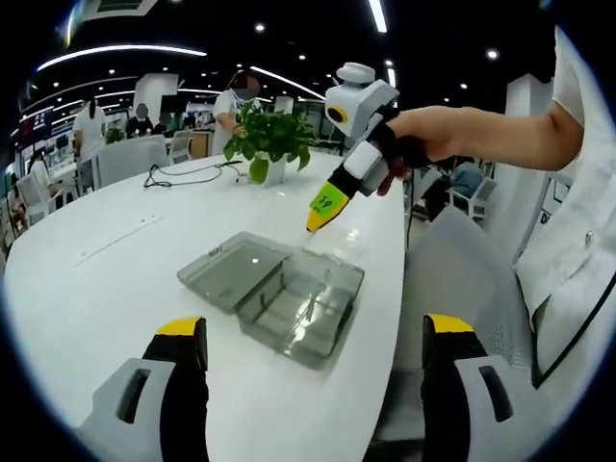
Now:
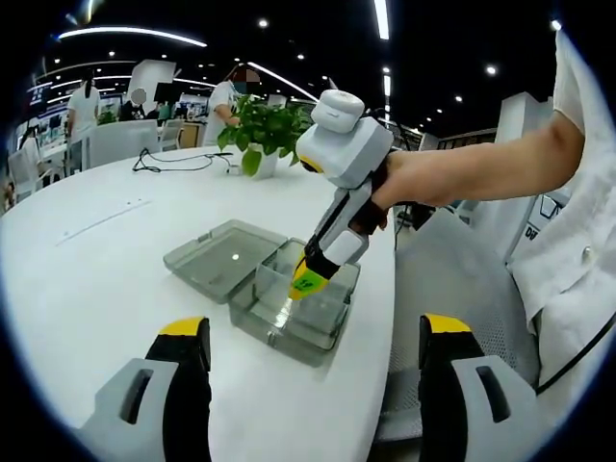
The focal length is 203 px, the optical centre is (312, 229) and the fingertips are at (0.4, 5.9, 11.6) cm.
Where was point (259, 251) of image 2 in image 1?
[266, 262]
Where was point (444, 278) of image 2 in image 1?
[451, 278]
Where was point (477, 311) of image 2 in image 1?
[481, 311]
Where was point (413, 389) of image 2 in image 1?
[416, 390]
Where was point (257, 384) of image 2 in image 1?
[263, 387]
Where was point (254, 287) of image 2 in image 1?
[262, 297]
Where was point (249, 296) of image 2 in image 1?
[257, 306]
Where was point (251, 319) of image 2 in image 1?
[259, 328]
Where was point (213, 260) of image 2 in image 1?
[223, 273]
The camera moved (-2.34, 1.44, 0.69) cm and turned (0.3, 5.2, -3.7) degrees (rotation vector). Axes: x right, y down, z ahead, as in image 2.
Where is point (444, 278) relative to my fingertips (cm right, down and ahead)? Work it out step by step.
Same point in image 1: (451, 278)
Lens distortion: too large to triangulate
Depth ≈ 27.3 cm
Right of the camera ≈ 21.4 cm
Down from the camera ≈ 7.9 cm
From the fingertips = (right, down, depth) − fingertips = (21.4, 7.9, 27.3) − (0.4, 5.9, 11.6) = (21.0, 2.0, 15.7) cm
Would the fingertips close on that exact spot? no
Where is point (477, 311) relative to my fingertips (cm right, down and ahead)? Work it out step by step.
Same point in image 1: (481, 311)
Lens distortion: too large to triangulate
Depth ≈ 17.7 cm
Right of the camera ≈ 20.9 cm
Down from the camera ≈ 10.3 cm
From the fingertips = (right, down, depth) − fingertips = (20.9, 10.3, 17.7) − (0.4, 5.9, 11.6) = (20.5, 4.4, 6.1) cm
Would the fingertips close on that exact spot? no
